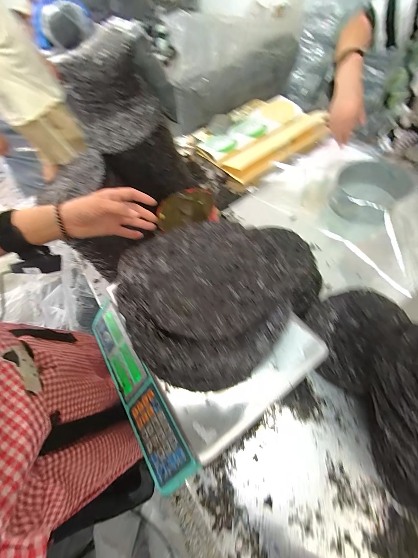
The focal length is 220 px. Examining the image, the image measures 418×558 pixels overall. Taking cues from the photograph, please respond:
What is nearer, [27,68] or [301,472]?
[301,472]

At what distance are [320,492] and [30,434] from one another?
0.487 m

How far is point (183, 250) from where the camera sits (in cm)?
29.7

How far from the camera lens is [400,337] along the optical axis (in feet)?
1.174

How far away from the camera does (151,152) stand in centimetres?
53.5

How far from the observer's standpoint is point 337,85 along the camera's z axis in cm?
67.9

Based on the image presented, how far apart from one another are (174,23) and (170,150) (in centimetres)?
69.1

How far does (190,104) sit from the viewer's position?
3.492ft

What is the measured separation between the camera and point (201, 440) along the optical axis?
27.9 cm

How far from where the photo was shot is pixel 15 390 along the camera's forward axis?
226 mm

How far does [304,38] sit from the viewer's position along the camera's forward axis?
173.0 cm

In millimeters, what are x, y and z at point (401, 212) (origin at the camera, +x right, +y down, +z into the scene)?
(529, -183, 601)

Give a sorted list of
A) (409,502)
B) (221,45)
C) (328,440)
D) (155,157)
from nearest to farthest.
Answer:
(409,502)
(328,440)
(155,157)
(221,45)

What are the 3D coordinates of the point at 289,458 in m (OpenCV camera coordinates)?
(0.160, 0.356, 0.432)

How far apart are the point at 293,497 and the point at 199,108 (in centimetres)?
140.3

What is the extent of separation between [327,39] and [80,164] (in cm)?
220.7

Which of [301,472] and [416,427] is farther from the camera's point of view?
[301,472]

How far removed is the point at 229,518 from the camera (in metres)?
0.402

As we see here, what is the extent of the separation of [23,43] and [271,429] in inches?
68.48

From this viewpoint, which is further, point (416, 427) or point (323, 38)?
point (323, 38)

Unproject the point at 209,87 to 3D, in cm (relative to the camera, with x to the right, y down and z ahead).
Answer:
(0.3, -89.5, 101.8)

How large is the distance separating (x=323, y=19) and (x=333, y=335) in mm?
2529

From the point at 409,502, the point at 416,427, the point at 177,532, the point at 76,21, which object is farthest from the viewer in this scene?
the point at 76,21
